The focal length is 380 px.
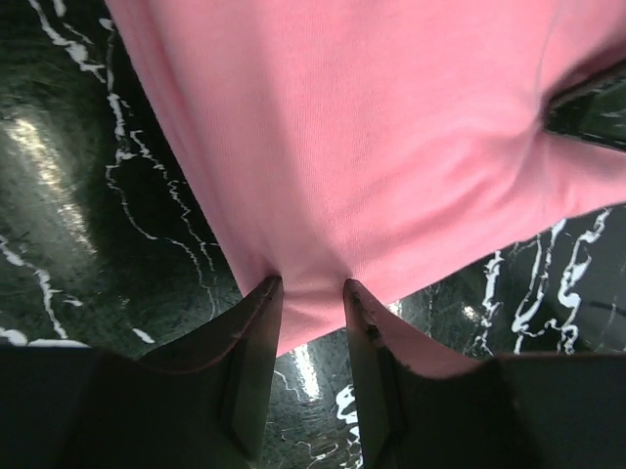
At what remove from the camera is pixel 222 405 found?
0.229 feet

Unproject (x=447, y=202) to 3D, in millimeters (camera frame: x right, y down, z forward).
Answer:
(53, -14, 152)

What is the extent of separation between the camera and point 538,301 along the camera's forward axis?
0.823 feet

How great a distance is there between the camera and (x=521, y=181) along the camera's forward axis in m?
0.162

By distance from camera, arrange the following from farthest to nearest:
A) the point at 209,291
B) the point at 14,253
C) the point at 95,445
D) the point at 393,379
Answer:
the point at 209,291 > the point at 14,253 > the point at 393,379 > the point at 95,445

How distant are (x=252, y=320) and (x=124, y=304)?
0.206 ft

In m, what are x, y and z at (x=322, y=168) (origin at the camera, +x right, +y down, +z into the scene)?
(0.003, -0.023, 0.128)

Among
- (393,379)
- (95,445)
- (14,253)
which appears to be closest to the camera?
(95,445)

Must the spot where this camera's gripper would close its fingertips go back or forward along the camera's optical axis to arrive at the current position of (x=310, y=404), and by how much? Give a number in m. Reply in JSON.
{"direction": "forward", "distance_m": 0.056}

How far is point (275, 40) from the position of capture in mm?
106

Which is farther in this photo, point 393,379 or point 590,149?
point 590,149

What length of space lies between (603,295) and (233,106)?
310mm

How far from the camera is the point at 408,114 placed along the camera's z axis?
5.12 inches

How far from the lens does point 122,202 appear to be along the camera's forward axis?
4.68 inches

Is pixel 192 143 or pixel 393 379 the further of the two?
pixel 192 143

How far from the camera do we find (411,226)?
0.493 feet

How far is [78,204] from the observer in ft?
0.374

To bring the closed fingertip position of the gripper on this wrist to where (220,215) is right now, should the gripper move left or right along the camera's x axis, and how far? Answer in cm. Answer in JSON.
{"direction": "left", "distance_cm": 3.0}

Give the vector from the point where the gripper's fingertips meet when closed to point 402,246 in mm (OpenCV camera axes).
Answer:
(37, -16, 4)

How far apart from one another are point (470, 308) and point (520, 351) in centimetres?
8.8

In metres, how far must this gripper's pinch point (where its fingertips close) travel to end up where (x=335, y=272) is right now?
0.012

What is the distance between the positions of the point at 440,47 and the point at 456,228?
7.1 cm

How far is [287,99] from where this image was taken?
11.5 cm

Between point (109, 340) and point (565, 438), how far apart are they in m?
0.147

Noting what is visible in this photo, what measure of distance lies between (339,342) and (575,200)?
0.130m

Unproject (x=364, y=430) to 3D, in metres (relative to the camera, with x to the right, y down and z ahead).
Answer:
(0.014, 0.055, 0.108)

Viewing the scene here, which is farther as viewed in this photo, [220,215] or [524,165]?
[524,165]
